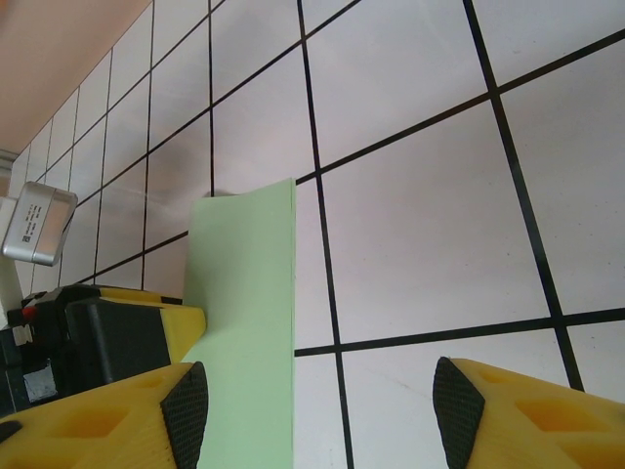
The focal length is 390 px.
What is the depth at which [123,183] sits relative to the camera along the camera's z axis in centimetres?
39.7

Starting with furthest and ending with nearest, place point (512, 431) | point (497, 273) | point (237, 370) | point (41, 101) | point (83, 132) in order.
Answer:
point (41, 101) > point (83, 132) > point (237, 370) > point (497, 273) > point (512, 431)

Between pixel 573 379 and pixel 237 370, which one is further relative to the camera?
pixel 237 370

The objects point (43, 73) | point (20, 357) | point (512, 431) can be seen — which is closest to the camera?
point (512, 431)

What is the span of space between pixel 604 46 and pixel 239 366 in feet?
0.786

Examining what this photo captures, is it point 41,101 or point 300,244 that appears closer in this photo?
point 300,244

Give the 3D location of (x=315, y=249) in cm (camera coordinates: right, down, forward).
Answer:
(0.2, 0.6, 21.9)

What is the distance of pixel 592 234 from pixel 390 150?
0.317 feet

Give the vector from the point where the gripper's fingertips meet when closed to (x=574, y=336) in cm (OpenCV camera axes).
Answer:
(9.2, 0.1, 4.3)

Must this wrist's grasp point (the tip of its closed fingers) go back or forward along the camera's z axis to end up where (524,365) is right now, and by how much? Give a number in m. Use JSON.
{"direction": "forward", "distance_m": 0.051}

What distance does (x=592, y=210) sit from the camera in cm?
14.0

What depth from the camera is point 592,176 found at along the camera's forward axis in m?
0.142

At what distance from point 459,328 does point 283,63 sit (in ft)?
0.682

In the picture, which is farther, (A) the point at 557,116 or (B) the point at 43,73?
(B) the point at 43,73

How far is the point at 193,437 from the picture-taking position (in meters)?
0.086

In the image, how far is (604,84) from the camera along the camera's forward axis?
14.4cm

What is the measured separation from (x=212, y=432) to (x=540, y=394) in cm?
22.7

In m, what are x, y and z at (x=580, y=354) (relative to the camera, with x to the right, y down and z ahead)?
(0.095, 0.041, 0.134)

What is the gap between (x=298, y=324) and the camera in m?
0.217

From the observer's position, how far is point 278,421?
0.213 m

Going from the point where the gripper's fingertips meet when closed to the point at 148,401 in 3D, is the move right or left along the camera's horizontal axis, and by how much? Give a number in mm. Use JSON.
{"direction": "left", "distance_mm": 32}

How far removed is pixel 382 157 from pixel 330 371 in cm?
11.4

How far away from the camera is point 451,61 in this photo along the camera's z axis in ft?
0.611

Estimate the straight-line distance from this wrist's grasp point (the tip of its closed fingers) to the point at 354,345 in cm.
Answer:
10.3

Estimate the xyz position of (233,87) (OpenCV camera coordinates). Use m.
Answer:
(-0.061, -0.118, 0.299)

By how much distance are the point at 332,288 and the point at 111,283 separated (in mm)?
265

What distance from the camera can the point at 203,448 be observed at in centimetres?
24.9
